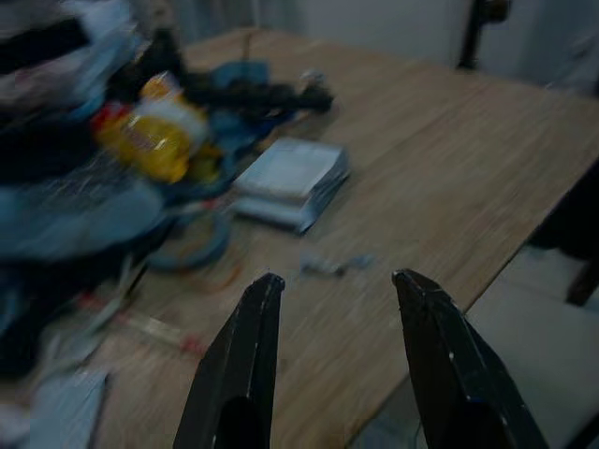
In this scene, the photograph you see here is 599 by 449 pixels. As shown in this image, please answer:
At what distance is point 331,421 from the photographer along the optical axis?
183 mm

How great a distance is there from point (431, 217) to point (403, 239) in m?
0.033

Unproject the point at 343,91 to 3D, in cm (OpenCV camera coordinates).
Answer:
(4.8, -16.7, 47.6)

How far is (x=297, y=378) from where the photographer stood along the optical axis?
200 millimetres

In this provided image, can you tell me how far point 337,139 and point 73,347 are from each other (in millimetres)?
282

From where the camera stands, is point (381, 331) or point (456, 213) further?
point (456, 213)

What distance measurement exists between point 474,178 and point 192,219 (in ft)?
0.754

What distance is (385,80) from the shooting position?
49.0 cm

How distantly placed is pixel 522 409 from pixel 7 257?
0.267 metres

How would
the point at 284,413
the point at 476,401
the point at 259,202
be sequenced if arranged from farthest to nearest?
the point at 259,202
the point at 284,413
the point at 476,401

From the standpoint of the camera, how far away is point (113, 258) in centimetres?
26.2

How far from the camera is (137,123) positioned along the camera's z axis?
0.274m

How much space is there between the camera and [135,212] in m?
0.264

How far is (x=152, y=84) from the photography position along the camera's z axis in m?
0.312

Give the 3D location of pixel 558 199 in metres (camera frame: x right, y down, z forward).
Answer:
(0.187, -0.019, 0.284)

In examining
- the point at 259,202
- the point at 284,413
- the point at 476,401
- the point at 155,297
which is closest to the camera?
the point at 476,401

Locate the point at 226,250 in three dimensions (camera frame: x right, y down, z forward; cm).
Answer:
(-5.6, 1.8, 27.7)

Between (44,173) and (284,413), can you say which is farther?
(44,173)

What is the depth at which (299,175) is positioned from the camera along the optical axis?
0.302 metres

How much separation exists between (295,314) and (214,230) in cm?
9.9

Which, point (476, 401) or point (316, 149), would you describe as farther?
point (316, 149)

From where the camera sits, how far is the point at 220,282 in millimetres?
254

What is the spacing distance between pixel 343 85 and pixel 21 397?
0.443m
